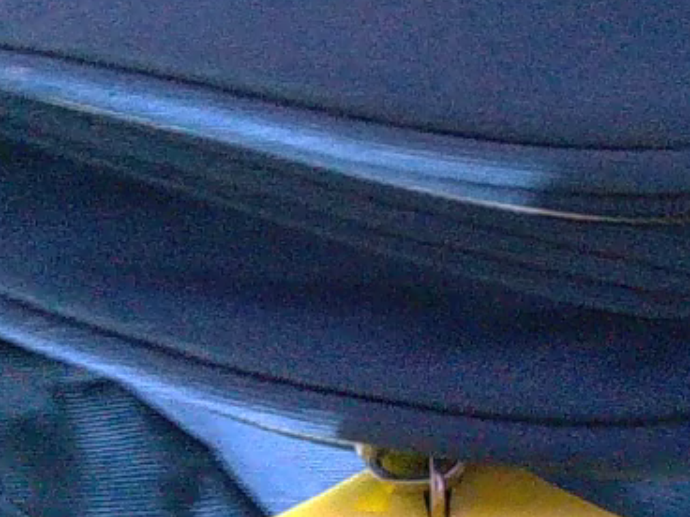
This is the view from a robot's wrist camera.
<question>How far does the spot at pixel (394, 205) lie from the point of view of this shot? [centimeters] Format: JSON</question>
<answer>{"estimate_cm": 10.2}</answer>
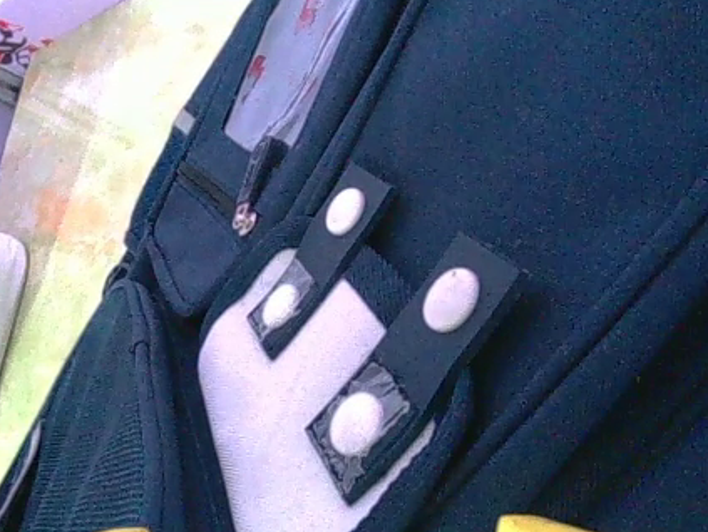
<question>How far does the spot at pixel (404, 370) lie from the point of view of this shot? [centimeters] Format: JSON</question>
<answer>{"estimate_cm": 14.4}</answer>
